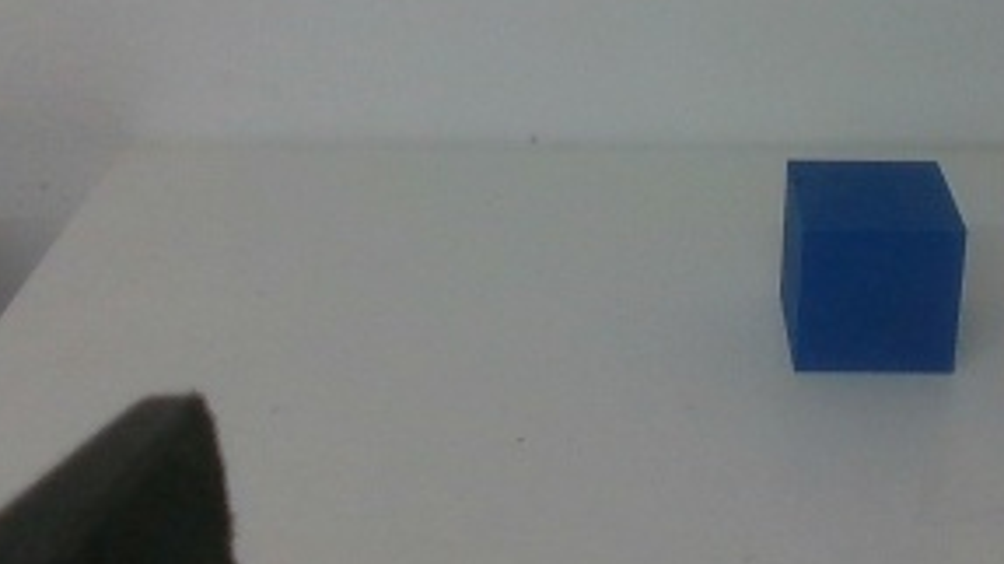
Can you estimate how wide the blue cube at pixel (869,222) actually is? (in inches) 2.1 inches
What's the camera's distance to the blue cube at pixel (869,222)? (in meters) 0.486 meters
